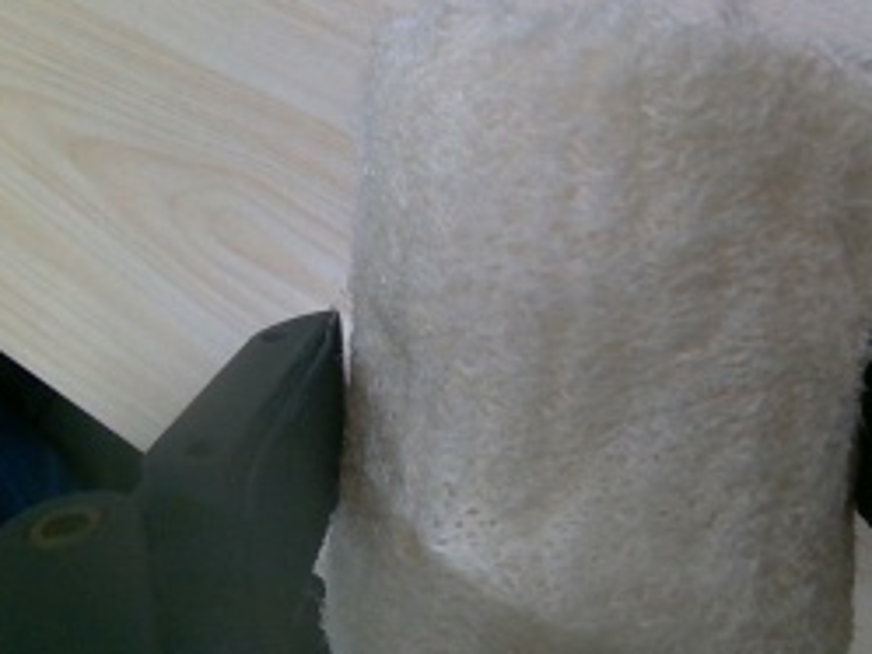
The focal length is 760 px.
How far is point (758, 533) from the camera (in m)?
0.07
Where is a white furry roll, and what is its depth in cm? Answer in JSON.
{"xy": [586, 564], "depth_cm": 6.7}
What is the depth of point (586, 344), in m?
0.07
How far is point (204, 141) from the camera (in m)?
0.18
